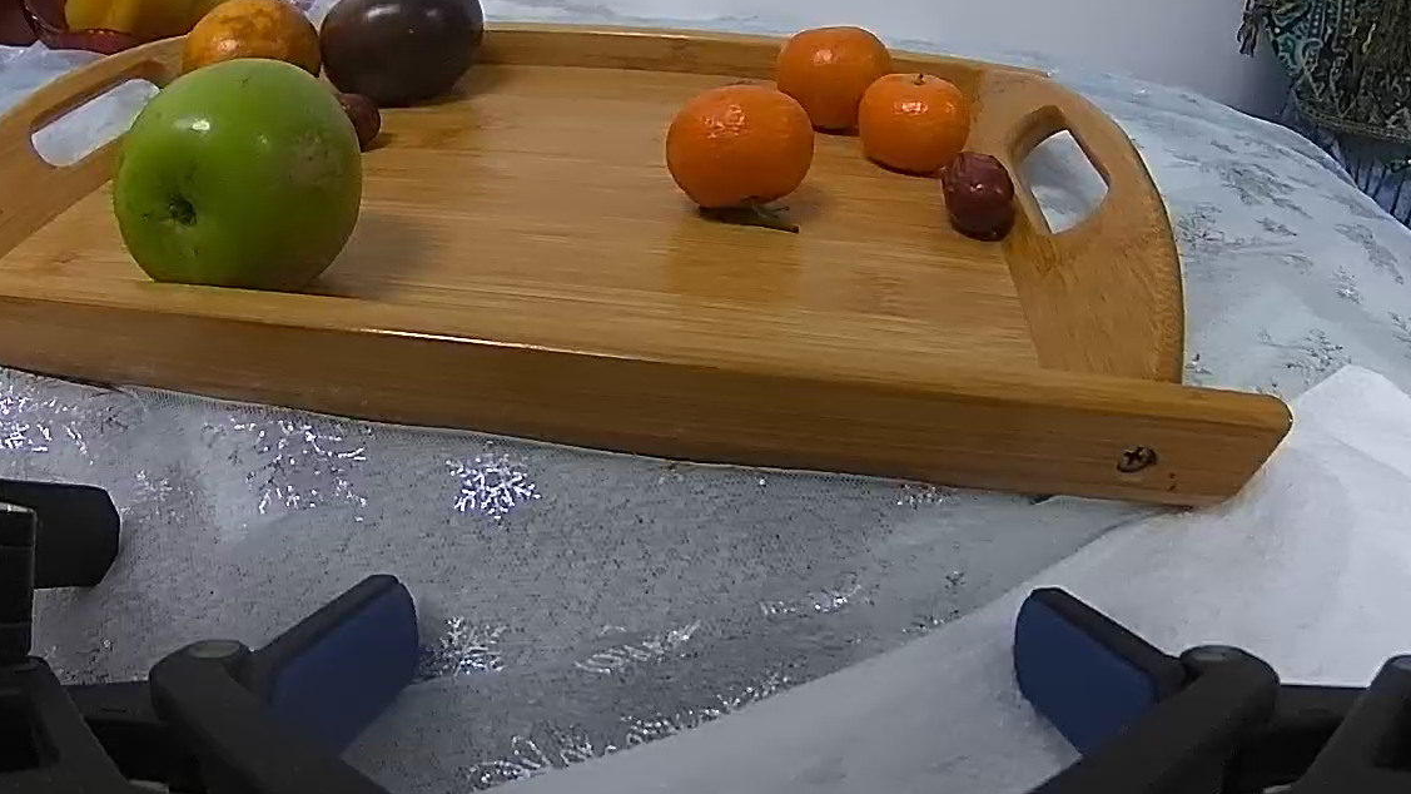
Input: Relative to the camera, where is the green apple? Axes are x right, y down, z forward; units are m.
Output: [-0.099, -0.041, 0.176]
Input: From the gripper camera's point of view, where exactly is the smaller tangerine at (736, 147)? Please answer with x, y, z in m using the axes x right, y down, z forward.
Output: [0.008, -0.058, 0.240]
